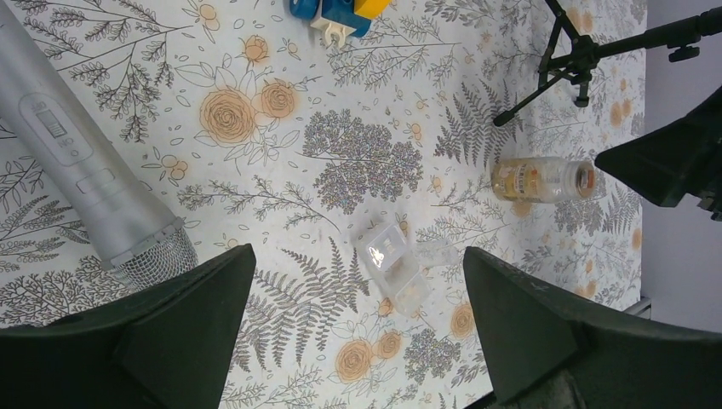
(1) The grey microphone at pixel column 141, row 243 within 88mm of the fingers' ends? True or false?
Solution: False.
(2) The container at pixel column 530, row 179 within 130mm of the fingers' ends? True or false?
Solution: False.
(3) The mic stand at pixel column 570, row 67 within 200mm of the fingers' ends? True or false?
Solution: False.
